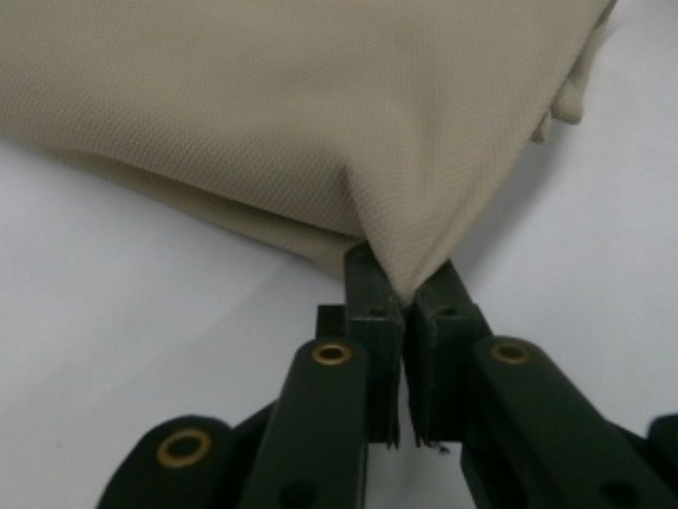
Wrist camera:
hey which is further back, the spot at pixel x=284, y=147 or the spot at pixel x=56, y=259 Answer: Looks like the spot at pixel x=56, y=259.
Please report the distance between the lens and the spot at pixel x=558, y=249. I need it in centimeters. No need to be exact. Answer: Estimated at 12 centimeters.
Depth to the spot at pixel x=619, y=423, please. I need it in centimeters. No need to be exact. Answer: Maybe 10 centimeters.
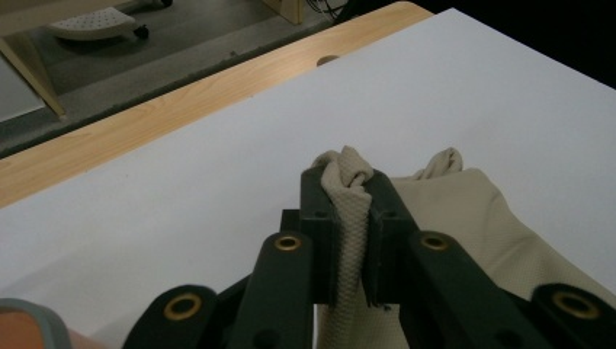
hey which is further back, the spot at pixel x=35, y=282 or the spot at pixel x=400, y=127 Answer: Looks like the spot at pixel x=400, y=127.
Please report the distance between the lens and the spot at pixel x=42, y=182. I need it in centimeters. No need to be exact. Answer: Estimated at 34 centimeters.
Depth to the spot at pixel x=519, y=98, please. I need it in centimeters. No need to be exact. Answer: Maybe 40 centimeters.
